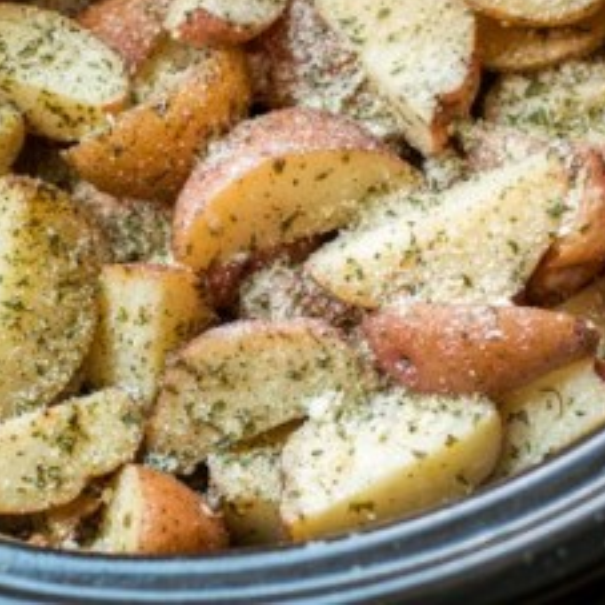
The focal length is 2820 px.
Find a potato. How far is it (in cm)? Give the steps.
Position in the image: (451, 241)
Edges: (321, 283), (563, 201)
Size in the image = √((563 - 321)² + (283 - 201)²) = 256 px
Actual size ≈ 6.0 cm
Distance = focal length × actual size / size in the image = 2820 × 6.0 / 256 = 66.1 cm
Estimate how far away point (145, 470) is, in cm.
64.5
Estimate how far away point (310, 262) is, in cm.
67.5
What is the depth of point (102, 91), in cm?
70.6
